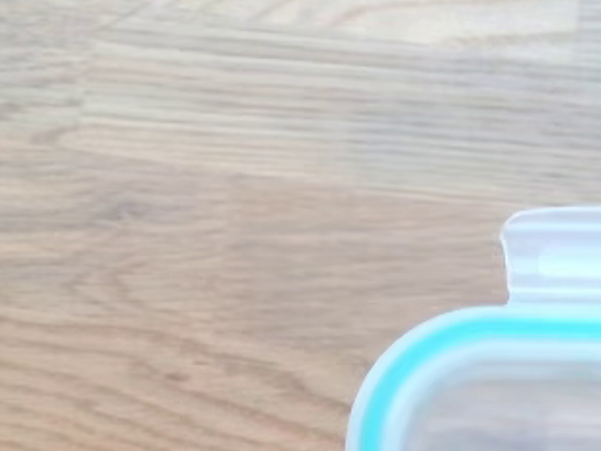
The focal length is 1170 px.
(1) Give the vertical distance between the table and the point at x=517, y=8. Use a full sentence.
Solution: Measured up from the table, the point at x=517, y=8 is at 0.0 cm.
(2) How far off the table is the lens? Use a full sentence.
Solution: The lens's height over the table is 34.2 cm.
